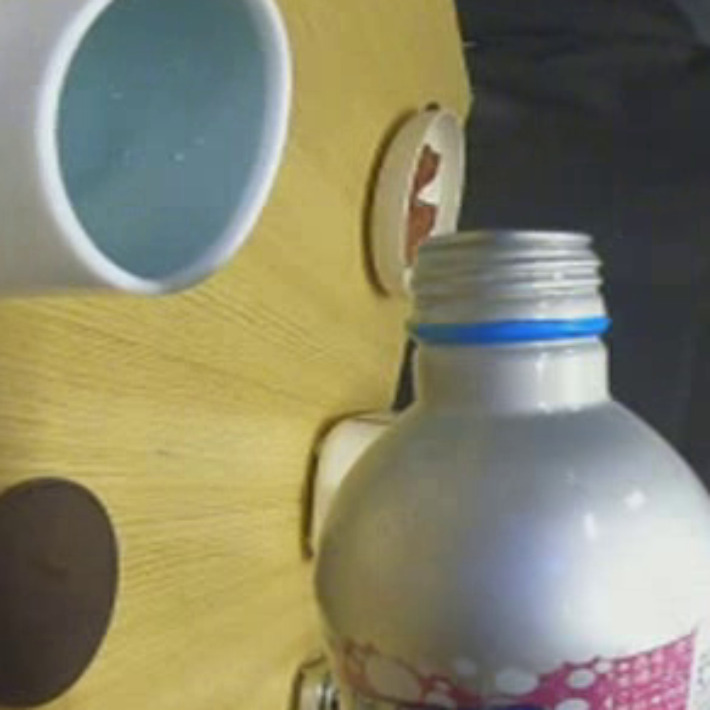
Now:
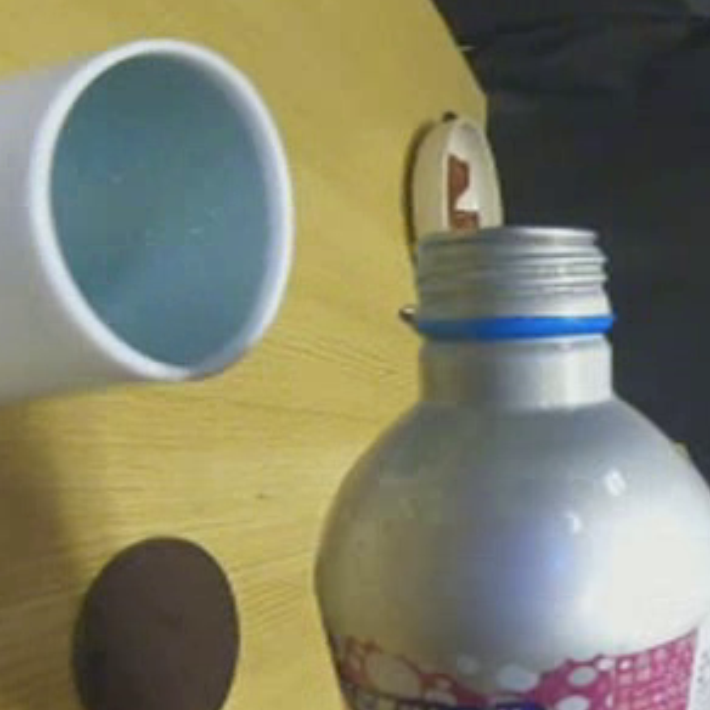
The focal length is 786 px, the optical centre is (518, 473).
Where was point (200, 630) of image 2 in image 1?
[79, 584]
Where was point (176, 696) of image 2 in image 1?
[43, 650]
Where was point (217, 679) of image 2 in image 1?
[88, 637]
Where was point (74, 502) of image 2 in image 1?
out of view
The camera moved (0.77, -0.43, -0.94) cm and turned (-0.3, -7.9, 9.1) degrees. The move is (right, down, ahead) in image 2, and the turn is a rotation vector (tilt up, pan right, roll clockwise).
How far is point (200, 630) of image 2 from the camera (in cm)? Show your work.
Match in image 1: (79, 584)
Lens distortion: too large to triangulate
Depth ≈ 32.7 cm
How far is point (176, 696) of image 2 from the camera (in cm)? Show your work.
Match in image 1: (43, 650)
Lens distortion: too large to triangulate
Depth ≈ 30.4 cm
